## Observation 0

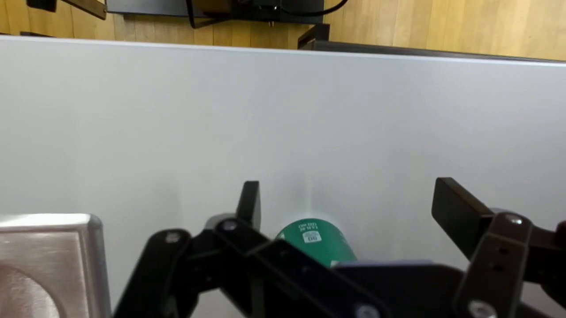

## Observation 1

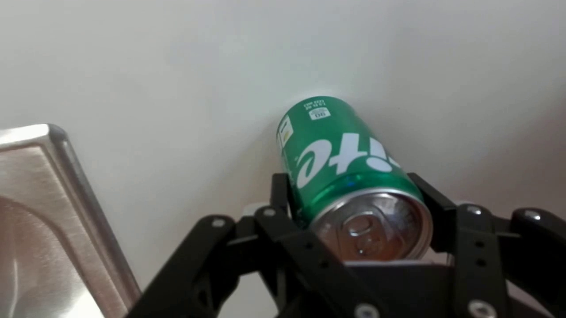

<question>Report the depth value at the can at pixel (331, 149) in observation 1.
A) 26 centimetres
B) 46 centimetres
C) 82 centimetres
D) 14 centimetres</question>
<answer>D)</answer>
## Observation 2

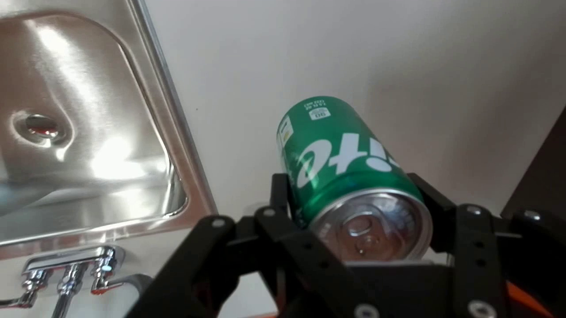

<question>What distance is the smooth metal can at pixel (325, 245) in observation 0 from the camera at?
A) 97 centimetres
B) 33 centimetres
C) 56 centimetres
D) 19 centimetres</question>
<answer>D)</answer>
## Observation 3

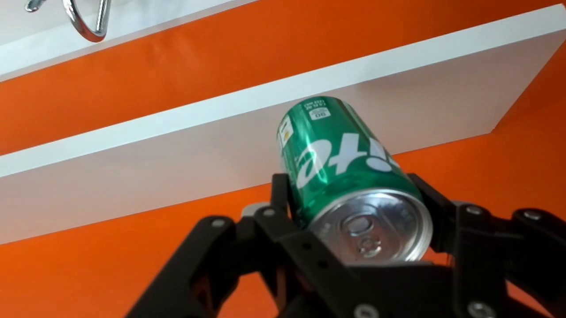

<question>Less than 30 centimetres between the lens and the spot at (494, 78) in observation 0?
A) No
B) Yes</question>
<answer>B)</answer>
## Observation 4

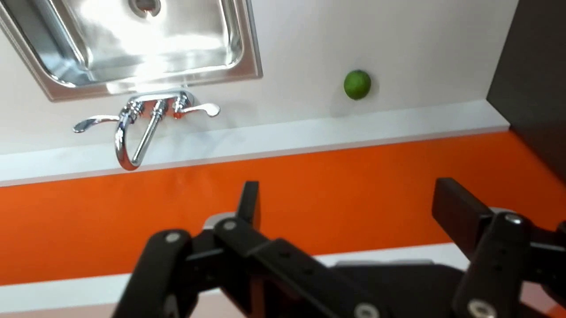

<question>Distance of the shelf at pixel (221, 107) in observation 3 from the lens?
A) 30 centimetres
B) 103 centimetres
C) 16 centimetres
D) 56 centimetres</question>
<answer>A)</answer>
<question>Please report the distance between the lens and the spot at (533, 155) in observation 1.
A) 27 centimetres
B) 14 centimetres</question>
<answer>A)</answer>
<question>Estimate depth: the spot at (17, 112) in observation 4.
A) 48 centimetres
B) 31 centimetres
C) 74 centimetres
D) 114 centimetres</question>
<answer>C)</answer>
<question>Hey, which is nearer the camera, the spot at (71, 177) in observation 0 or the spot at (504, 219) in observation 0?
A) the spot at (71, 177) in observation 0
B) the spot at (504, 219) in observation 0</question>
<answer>B)</answer>
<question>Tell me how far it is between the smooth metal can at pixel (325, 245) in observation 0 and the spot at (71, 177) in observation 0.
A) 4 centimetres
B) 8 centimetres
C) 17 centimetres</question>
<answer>C)</answer>
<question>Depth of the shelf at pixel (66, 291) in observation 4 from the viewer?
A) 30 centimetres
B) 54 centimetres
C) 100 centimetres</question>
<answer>A)</answer>
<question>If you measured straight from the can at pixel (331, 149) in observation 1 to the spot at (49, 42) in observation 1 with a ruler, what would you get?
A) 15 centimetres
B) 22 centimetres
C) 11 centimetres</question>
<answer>A)</answer>
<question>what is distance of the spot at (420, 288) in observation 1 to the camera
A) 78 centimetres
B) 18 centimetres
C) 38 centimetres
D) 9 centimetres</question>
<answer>D)</answer>
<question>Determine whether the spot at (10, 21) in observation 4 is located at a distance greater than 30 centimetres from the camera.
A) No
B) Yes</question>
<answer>B)</answer>
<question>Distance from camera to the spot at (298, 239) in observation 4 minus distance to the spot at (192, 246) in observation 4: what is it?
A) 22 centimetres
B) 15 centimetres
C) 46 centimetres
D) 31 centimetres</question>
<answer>C)</answer>
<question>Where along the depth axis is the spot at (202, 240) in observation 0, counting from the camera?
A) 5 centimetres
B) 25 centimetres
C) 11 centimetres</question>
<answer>C)</answer>
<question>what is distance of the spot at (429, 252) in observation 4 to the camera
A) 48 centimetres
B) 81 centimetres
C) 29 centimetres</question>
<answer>C)</answer>
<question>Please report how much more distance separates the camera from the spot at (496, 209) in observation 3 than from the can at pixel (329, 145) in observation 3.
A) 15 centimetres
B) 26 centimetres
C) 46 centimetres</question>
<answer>B)</answer>
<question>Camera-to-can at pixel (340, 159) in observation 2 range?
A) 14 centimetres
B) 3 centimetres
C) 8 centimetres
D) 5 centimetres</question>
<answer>A)</answer>
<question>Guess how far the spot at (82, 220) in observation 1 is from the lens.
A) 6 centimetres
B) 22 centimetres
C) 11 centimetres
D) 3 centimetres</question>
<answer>B)</answer>
